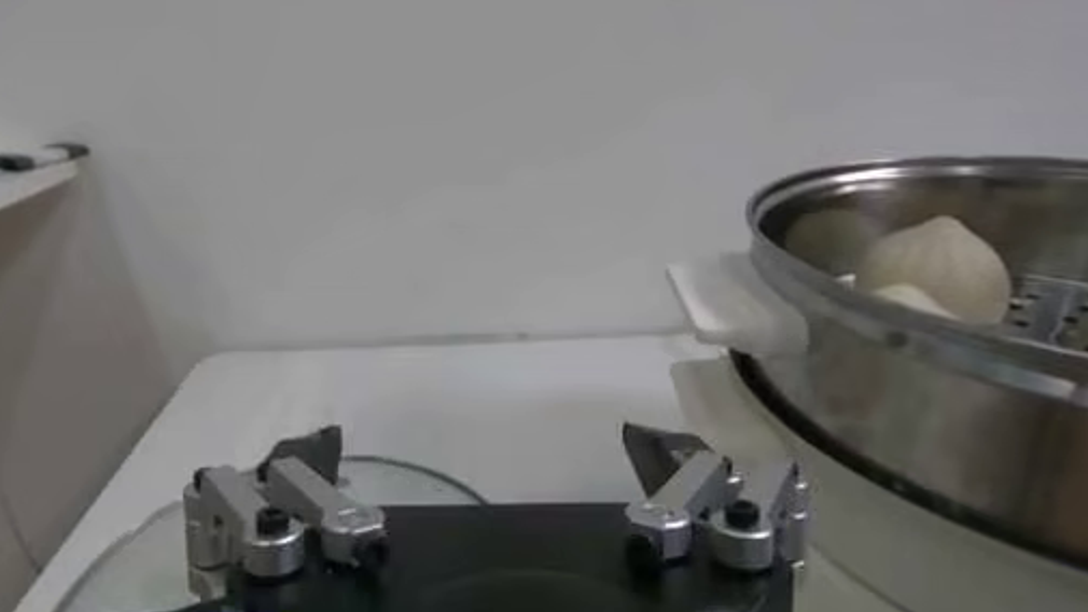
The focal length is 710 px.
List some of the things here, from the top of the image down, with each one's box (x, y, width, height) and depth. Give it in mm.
white steamed bun: [855, 215, 155, 108]; 378 mm
white steamed bun: [870, 284, 87, 35]; 310 mm

